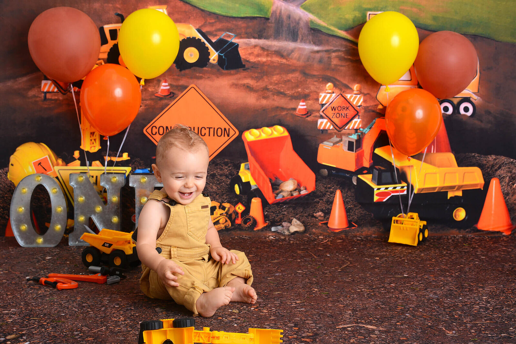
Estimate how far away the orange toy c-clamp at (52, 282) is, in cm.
198.3
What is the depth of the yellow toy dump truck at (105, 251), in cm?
223.6
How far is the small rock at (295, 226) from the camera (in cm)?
301.8
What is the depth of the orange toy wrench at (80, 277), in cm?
207.0
